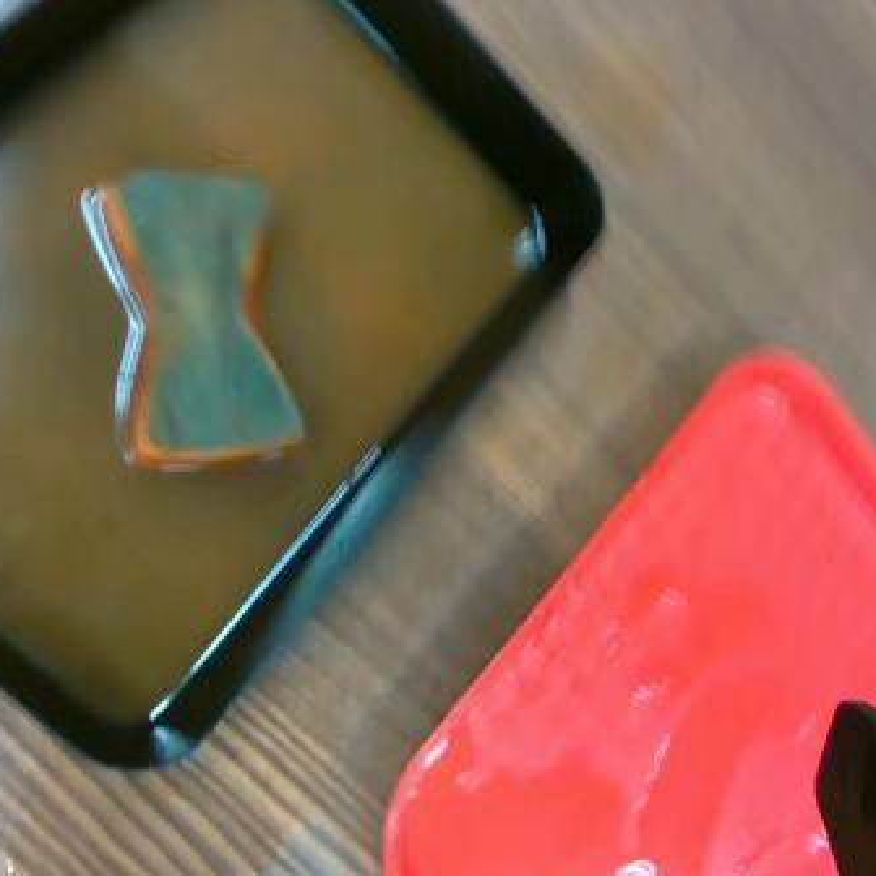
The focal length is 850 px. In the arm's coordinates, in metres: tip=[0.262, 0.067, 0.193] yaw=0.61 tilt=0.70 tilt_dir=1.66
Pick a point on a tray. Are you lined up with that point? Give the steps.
Tray: pixel (123, 655)
Going straight down, the gripper lands at: (160, 627)
Gap right in the picture ≈ -0.011 m
Gap up in the picture ≈ -0.009 m
Picture right, in the arm's axes = (cos(yaw), sin(yaw)) = (cos(0.61), sin(0.61)) = (0.820, 0.573)
Picture up, in the arm's axes = (-sin(yaw), cos(yaw)) = (-0.573, 0.820)
Move = gap right × picture right + gap up × picture up = -0.011 × (0.820, 0.573) + (-0.009) × (-0.573, 0.820) = (-0.004, -0.014) m
Target = tip + move = (0.262, 0.067) + (-0.004, -0.014) = (0.258, 0.053) m
Distance to move = √((-0.004)² + (-0.014)²) = 0.015 m
Lined up (within 0.02 m)? 0.015 < 0.02, so yes
